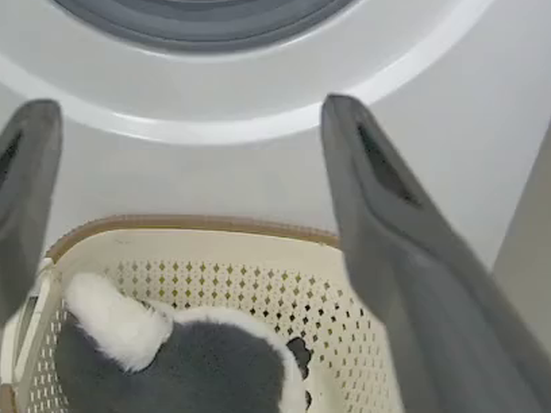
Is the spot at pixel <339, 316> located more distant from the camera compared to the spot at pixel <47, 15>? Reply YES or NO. YES
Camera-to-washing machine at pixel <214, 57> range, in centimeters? 52.7 centimetres
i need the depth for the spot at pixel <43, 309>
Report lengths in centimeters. 53.8 centimetres
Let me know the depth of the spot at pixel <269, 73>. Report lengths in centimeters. 53.9 centimetres
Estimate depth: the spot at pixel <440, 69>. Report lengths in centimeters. 52.8 centimetres
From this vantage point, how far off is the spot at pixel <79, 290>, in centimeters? 54.3 centimetres
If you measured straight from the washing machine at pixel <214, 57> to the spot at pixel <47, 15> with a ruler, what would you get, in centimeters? 13.7 centimetres
